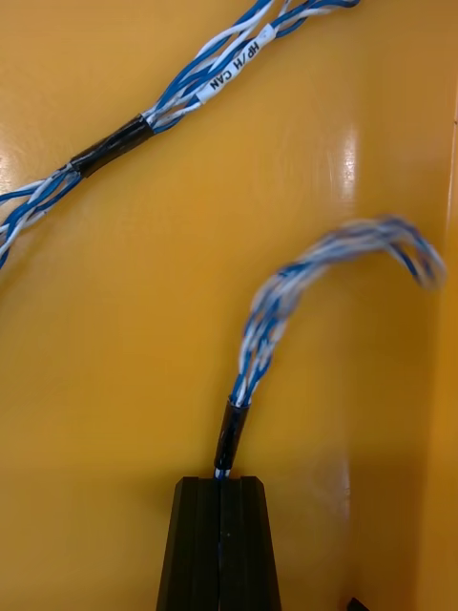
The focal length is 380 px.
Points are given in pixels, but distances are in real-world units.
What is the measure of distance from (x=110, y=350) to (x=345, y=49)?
9.0 centimetres

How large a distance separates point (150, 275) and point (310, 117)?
0.174 ft

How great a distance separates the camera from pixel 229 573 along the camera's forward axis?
75 mm

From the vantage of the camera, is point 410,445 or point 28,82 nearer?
point 28,82

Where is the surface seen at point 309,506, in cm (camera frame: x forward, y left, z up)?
(10.8, -2.6, -5.8)

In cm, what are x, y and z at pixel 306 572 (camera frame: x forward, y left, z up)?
(11.2, -2.6, -8.0)

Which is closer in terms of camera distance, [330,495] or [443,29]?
[443,29]

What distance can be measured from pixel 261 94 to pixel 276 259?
1.49 inches

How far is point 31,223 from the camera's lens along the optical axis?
8.4cm

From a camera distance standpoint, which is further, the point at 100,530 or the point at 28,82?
the point at 100,530

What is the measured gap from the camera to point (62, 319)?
3.64 inches

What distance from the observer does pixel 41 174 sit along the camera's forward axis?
3.37 inches

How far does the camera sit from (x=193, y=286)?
93 mm

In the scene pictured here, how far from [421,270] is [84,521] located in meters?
0.113

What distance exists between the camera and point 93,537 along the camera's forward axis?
0.105 m

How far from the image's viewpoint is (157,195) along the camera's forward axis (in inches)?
3.48

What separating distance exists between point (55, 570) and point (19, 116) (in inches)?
4.73

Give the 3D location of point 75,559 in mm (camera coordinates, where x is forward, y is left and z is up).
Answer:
(106, 41, -73)

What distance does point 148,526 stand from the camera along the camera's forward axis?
0.105 meters

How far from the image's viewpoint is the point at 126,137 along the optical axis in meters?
0.082
